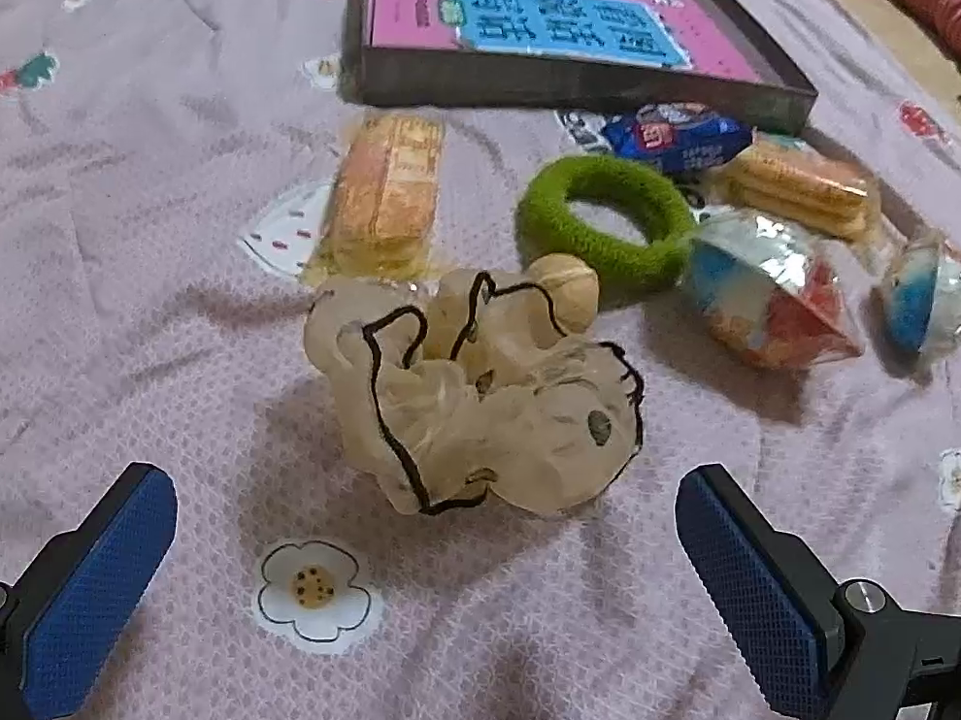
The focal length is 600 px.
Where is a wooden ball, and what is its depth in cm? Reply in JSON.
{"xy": [567, 276], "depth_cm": 21.0}
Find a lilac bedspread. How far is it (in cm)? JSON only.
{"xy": [6, 293], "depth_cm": 20.1}
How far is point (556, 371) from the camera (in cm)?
17.6
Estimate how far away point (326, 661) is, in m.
0.139
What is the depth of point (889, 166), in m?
0.321
